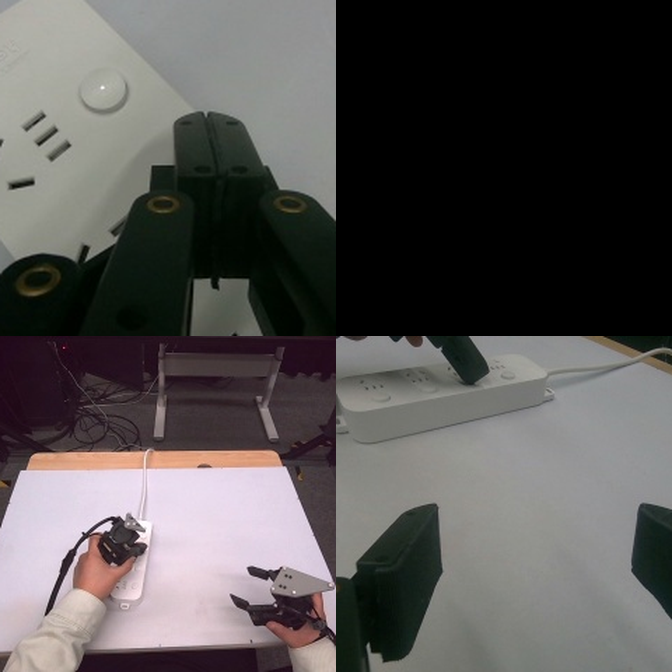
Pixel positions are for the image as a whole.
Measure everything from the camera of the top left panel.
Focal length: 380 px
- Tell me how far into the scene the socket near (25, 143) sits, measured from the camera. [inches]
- 4 inches.
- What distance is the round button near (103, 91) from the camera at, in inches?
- 5 inches.
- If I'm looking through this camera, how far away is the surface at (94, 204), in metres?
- 0.11 metres.
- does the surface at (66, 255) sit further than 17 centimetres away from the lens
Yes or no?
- No.
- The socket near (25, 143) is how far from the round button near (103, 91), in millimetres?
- 28 millimetres.
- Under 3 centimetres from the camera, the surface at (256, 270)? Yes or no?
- No.
